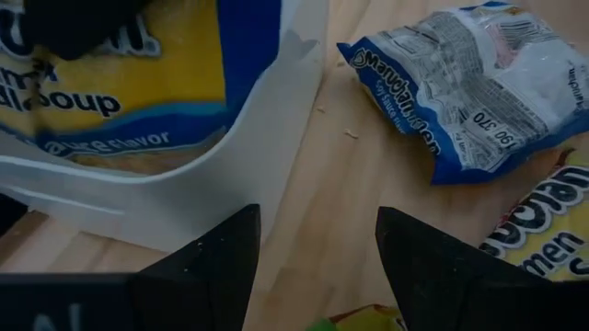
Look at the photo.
<question>Would you say the blue-white packet located at x=475, y=78 is less than 50 millimetres from the gripper's fingertips?</question>
<answer>No</answer>
<question>Say whether the yellow-blue wrapper located at x=162, y=87 is left of the gripper.</question>
<answer>Yes</answer>
<question>Checking: how far is the yellow-blue wrapper located at x=162, y=87 from my camera right now?</question>
<answer>About 94 millimetres</answer>
<question>In the wrist cam view, is the yellow-blue wrapper located at x=162, y=87 up or down from where the gripper points, and by how much?</question>
<answer>47 millimetres up</answer>
